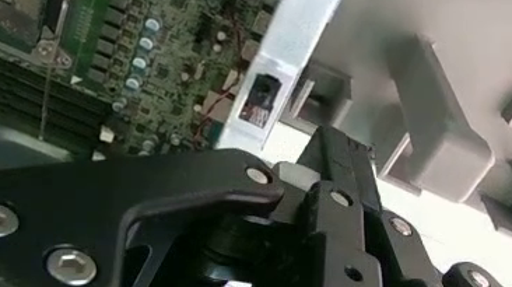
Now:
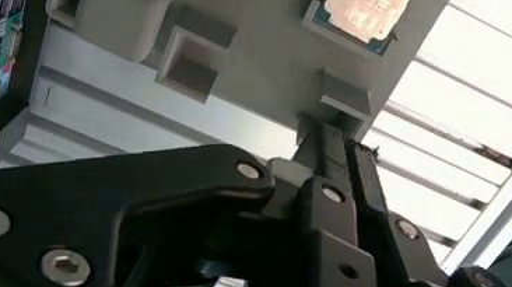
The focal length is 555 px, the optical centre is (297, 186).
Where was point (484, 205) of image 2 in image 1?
out of view
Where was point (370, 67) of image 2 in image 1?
out of view
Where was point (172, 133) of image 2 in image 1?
hidden
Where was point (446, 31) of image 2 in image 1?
out of view
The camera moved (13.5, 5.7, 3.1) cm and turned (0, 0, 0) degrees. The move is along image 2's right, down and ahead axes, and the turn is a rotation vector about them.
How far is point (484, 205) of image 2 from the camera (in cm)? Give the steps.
Same point in image 1: out of view, so can't triangulate
Depth by eye ≈ 41.8 cm
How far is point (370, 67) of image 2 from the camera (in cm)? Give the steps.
Same point in image 1: out of view, so can't triangulate
Depth by eye ≈ 35.7 cm
